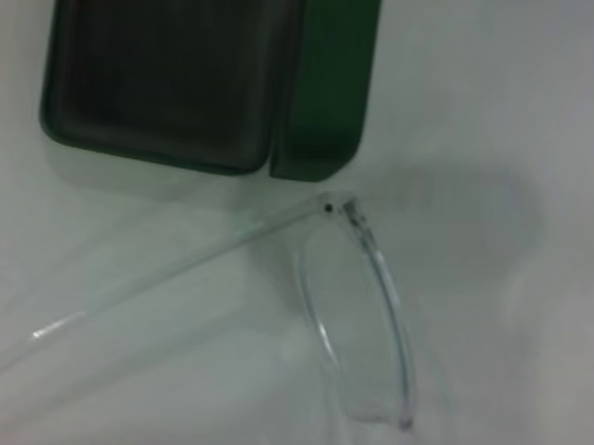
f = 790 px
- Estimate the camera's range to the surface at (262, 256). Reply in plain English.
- 25.8cm or so.
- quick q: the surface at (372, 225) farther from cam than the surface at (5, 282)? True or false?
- true
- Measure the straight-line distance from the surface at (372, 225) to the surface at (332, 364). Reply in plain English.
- That's roughly 5.0cm.
